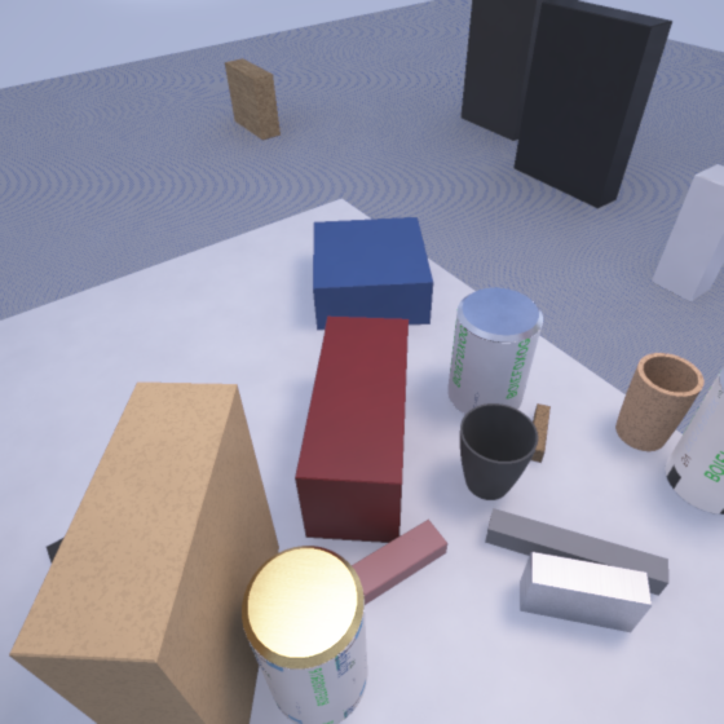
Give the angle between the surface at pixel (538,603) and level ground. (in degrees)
90
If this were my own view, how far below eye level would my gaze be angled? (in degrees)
44
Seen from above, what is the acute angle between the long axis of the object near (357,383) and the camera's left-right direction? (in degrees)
85
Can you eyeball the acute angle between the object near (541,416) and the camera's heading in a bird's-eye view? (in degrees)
20
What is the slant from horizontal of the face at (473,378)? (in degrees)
90
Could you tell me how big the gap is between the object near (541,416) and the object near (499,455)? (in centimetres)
2.1
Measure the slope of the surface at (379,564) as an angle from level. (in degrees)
0
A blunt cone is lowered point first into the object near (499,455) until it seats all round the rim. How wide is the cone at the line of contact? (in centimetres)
5.7
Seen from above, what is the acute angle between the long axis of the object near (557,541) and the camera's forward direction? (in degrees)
69
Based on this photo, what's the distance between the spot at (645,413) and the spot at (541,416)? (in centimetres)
8.7
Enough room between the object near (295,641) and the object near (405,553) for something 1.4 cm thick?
yes
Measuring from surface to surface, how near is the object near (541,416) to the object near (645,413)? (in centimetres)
6.1
